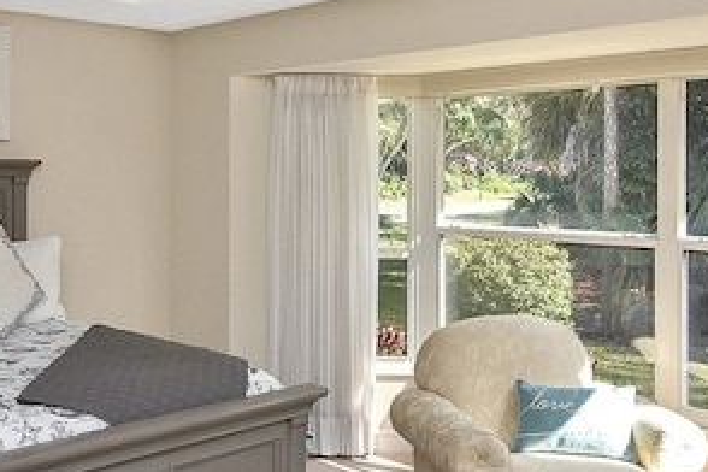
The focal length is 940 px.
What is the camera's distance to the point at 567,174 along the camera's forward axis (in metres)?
4.57

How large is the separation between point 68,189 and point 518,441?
8.45ft

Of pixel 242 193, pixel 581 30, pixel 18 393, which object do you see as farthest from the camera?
pixel 242 193

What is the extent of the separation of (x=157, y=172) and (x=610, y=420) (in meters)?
2.76

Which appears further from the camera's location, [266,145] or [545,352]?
[266,145]

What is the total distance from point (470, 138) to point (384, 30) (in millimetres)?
1105

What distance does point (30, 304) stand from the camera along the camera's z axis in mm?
3876

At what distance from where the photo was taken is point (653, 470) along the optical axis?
345 centimetres

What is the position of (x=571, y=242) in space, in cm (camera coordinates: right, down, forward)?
(102, 3, 454)

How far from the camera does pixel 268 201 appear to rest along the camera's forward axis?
4.91 meters

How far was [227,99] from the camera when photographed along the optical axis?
4828mm

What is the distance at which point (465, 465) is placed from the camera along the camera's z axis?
3056mm

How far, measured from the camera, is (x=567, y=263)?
4580 mm

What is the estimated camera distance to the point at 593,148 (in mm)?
4450

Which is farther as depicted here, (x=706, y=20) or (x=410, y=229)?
(x=410, y=229)

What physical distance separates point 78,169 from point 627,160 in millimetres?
2671

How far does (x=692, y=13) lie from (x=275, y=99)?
2340 mm

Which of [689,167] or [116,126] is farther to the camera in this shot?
[116,126]

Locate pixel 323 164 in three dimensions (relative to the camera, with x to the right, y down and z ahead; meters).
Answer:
(-0.16, -0.36, 4.81)

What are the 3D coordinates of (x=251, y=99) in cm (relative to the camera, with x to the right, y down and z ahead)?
(-54, -71, 490)

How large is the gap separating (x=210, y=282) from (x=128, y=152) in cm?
83

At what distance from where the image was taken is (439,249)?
16.8 ft

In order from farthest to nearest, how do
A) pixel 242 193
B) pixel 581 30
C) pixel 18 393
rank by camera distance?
1. pixel 242 193
2. pixel 581 30
3. pixel 18 393
